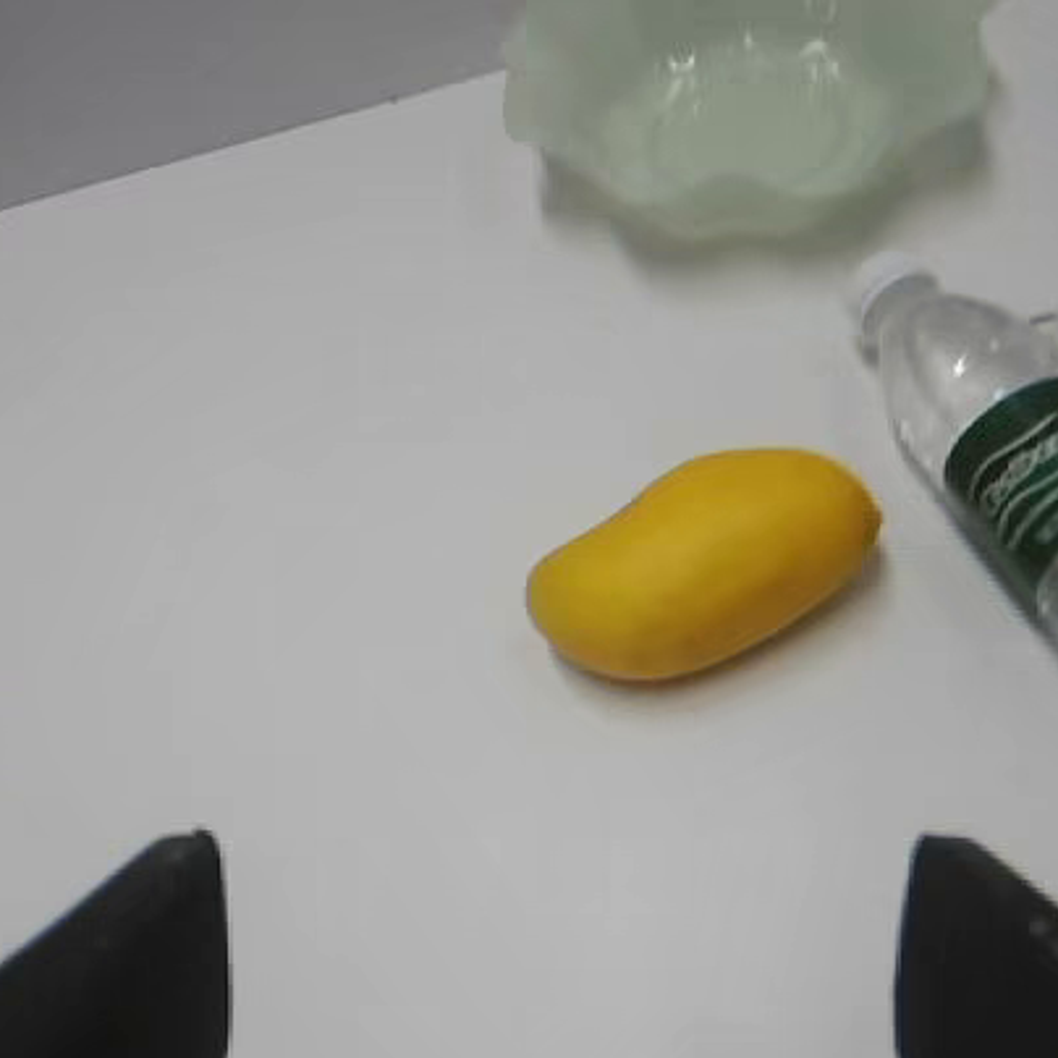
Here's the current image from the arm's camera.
Input: What is the position of the mango in m, measured from the camera along the axes x right, y down, z forward?
Output: [0.067, -0.015, 0.406]
